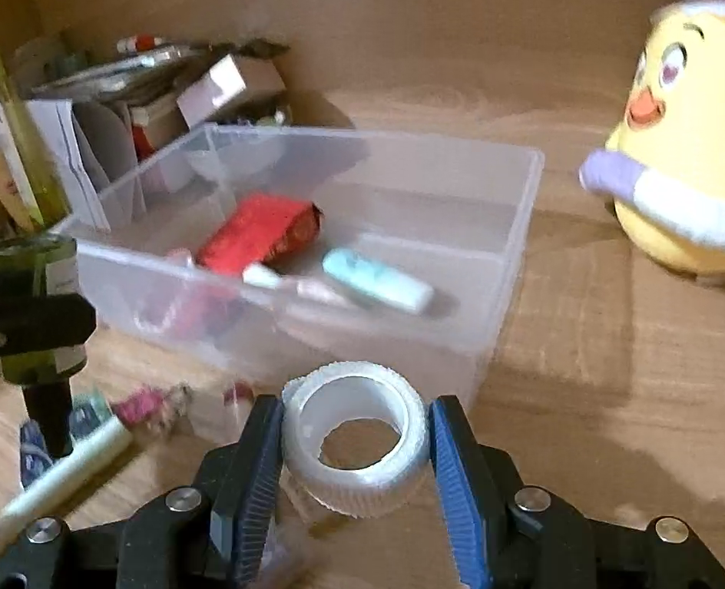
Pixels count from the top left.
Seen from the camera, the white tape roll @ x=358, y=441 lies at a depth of 210 mm.
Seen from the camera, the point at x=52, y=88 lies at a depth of 367 mm.
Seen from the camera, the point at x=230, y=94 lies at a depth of 363 mm.
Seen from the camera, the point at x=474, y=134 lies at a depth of 393 mm.
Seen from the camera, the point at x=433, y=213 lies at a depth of 312 mm.
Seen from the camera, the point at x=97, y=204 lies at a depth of 269 mm.
